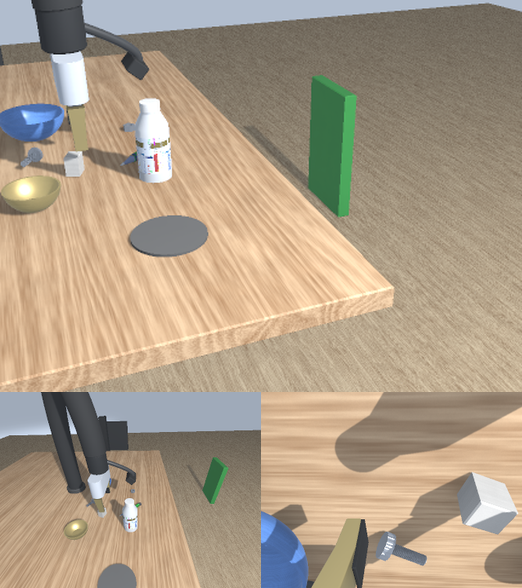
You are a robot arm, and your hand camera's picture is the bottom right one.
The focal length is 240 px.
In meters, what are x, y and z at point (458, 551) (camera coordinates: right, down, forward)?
(0.063, 0.059, 0.218)

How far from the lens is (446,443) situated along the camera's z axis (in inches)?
5.95

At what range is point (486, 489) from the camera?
150 mm

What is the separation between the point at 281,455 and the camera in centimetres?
16.8

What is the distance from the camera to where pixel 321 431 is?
0.154m

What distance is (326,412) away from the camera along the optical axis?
0.481 ft

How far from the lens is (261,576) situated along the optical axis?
235mm

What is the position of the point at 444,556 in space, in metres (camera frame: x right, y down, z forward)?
(0.051, 0.065, 0.224)

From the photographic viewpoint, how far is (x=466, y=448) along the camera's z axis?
0.152 meters

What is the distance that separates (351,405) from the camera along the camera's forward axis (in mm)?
142

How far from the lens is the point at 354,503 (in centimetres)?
19.1
